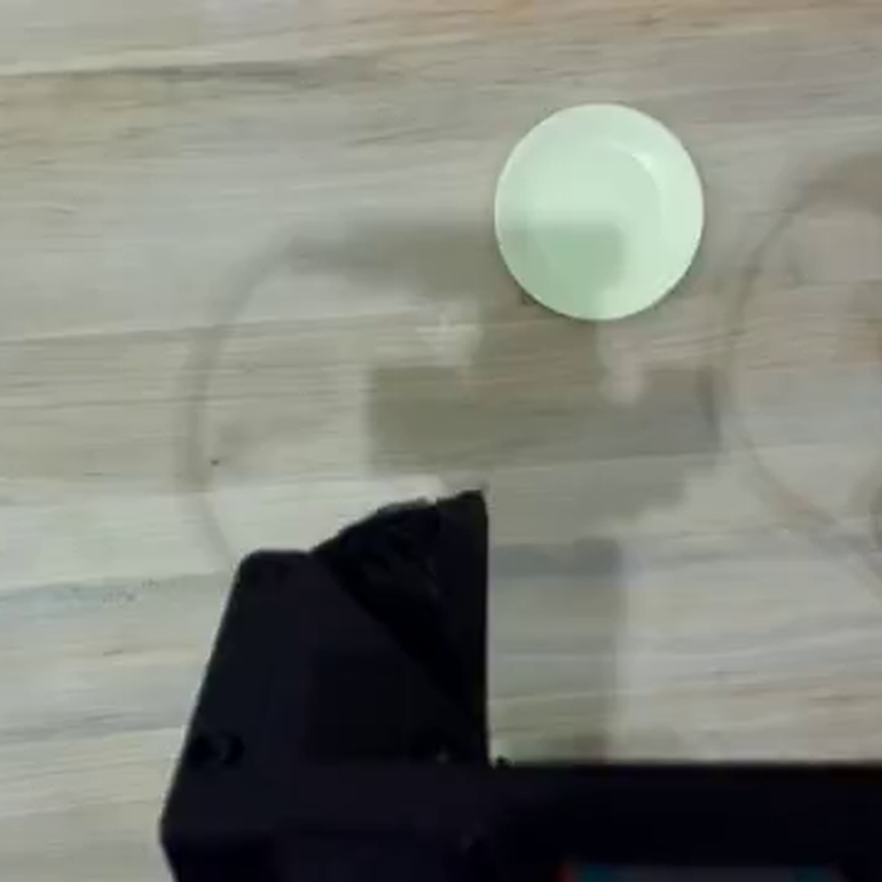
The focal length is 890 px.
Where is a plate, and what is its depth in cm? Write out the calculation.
Position in the image: (601, 184)
Edge pixels: (599, 106), (599, 319)
Size in the image = 319 − 106 = 213 px
Physical size ≈ 11.4 cm
Distance from the camera = focal length × physical size / size in the image = 890 × 11.4 / 213 = 47.6 cm
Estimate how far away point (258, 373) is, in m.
0.50
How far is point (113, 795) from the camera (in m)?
0.53
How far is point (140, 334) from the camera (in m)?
0.49
